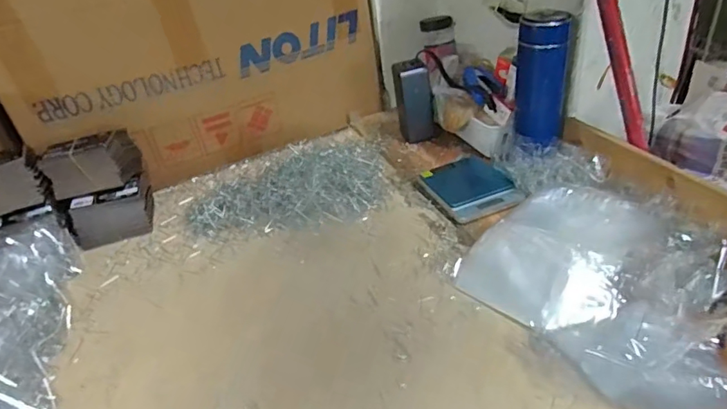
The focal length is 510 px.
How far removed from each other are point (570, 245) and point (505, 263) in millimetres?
71

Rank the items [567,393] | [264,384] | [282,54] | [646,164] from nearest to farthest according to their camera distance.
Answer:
[567,393], [264,384], [646,164], [282,54]

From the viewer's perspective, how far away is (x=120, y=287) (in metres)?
0.648

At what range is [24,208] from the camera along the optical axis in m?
0.688

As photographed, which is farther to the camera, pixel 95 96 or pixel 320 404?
pixel 95 96

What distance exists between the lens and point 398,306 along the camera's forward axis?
1.872 feet

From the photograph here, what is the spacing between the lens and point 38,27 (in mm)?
659

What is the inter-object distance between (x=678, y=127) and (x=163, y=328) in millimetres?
665

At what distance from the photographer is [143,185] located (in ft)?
2.459

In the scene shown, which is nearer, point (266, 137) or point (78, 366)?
point (78, 366)

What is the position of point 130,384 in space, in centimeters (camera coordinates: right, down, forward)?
(-23.9, 18.5, 52.4)

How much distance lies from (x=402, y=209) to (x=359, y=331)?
214mm

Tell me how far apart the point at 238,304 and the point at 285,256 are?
0.089m

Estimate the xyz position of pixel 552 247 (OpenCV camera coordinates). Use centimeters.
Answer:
(20.2, 4.7, 54.7)

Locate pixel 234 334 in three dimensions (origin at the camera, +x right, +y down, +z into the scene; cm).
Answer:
(-14.3, 14.4, 56.5)

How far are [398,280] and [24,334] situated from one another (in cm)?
41.3

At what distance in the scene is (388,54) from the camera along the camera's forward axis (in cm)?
90.6

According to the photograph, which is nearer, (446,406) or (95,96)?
(446,406)

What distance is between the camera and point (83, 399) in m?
0.511

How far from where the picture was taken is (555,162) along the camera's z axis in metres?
0.677

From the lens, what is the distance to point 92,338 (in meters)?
0.581

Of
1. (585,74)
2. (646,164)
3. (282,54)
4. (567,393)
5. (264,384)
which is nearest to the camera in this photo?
(567,393)

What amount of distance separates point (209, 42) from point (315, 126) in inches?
9.39
